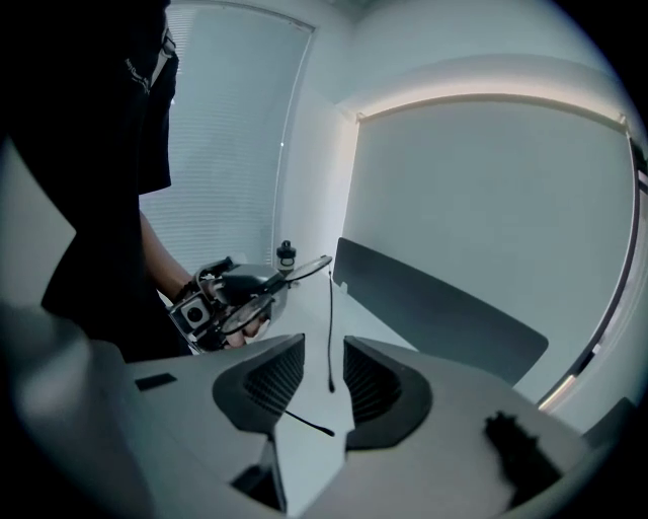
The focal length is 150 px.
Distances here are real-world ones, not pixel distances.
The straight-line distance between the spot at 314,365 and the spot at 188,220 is 804 mm.
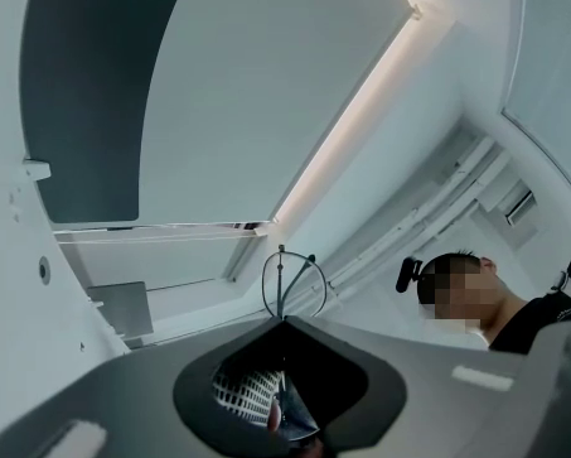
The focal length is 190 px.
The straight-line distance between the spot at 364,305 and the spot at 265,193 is 1916 mm.
